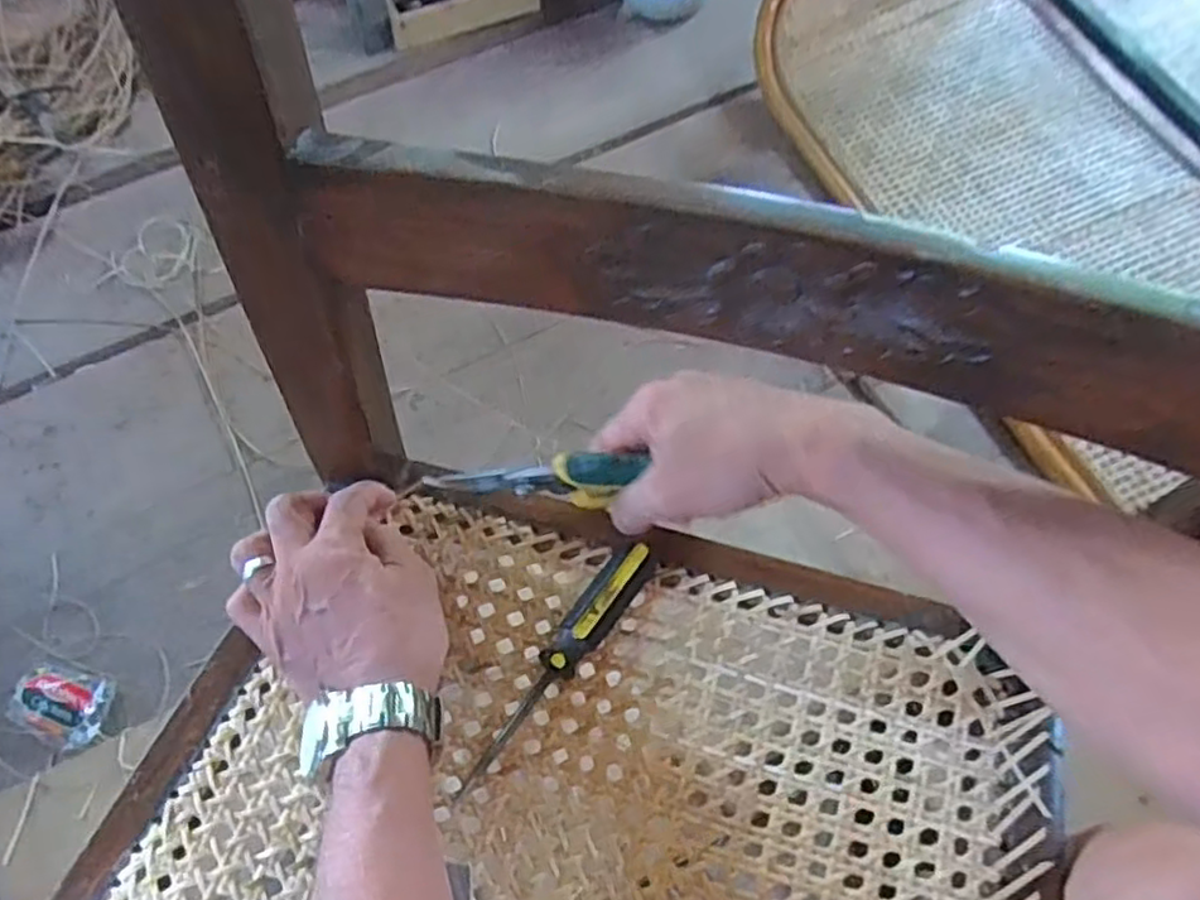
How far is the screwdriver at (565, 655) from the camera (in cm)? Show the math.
Edges: (646, 544), (453, 803)
Physical span across the view: about 17.1 cm
Span in pixels = sqrt((646 - 453)^2 + (803 - 544)^2) = 323 px
Focal length: about 810 px
Depth = focal length * physical span / span in pixels = 810 * 17.1 / 323 = 42.9 cm
